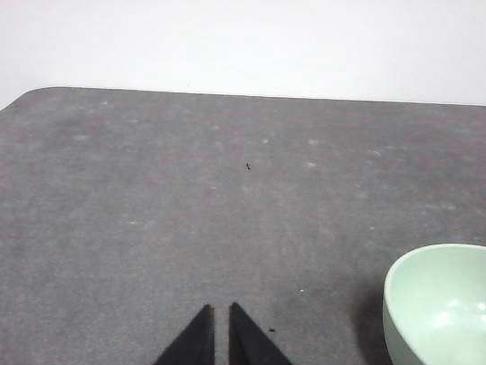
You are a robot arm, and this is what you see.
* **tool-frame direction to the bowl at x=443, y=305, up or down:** Down.
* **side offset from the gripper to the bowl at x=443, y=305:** 147 mm right.
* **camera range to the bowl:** 276 mm.
